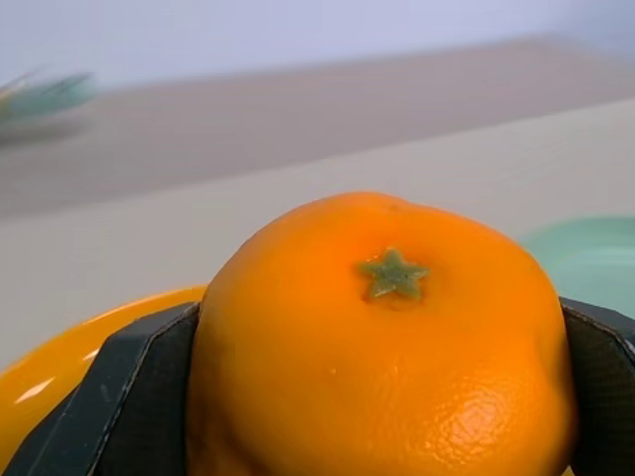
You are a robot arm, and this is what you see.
> Let me check the distance from the surface at (507, 256) to the surface at (151, 302).
156 millimetres
> Report the depth difference of the surface at (151, 302) with respect to the surface at (615, 333).
136 millimetres
> Depth check: which is nearer the camera, the surface at (529, 259) or the surface at (321, 381)?
the surface at (321, 381)
